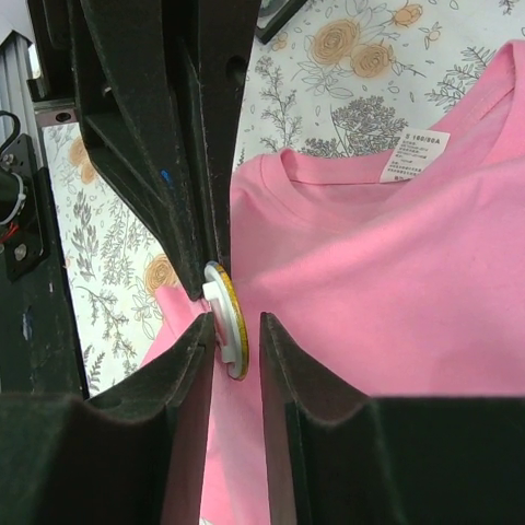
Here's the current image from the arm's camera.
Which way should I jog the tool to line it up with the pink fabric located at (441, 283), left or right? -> right
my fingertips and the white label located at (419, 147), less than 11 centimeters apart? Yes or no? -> no
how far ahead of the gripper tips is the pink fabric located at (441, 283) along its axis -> 2.7 inches
